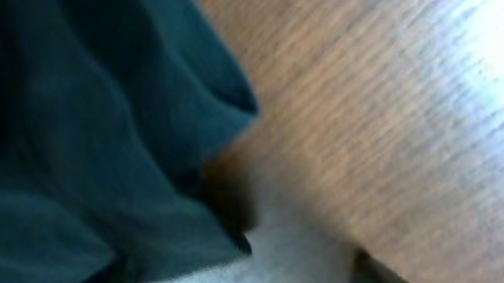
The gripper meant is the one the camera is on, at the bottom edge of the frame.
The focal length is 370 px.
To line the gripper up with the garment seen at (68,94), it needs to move 32 millimetres left.
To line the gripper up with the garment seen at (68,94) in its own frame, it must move 51 millimetres up.
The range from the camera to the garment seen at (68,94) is 67 millimetres.
